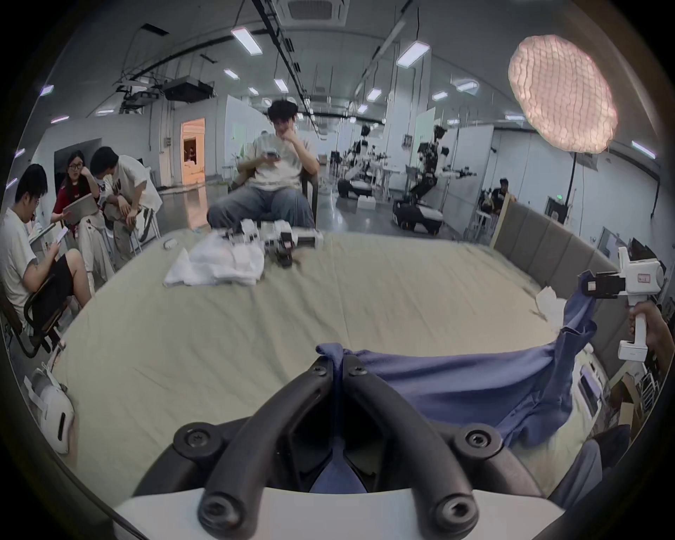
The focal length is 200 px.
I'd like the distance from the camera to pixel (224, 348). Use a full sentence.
The camera is separated from pixel (224, 348) by 349 mm.
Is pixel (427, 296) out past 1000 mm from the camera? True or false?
false
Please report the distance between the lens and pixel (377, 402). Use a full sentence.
Pixel (377, 402) sits 65 mm from the camera.
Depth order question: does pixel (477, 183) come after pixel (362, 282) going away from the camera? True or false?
true
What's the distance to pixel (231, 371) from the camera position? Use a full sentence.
Pixel (231, 371) sits 310 mm from the camera.
